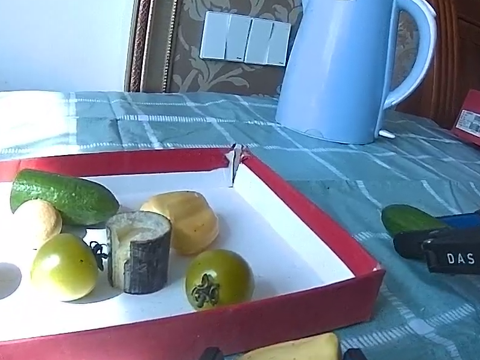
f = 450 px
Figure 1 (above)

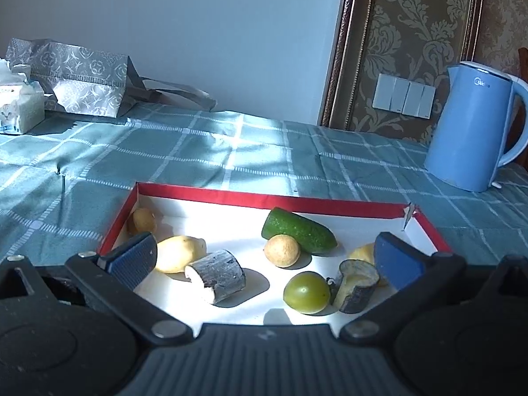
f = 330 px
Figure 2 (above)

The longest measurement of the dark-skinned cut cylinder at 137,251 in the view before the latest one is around 4.6 cm.
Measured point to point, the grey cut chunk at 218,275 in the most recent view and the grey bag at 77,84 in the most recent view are 49.9 cm apart.
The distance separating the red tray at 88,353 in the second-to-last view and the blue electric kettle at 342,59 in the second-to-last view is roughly 51.9 cm.
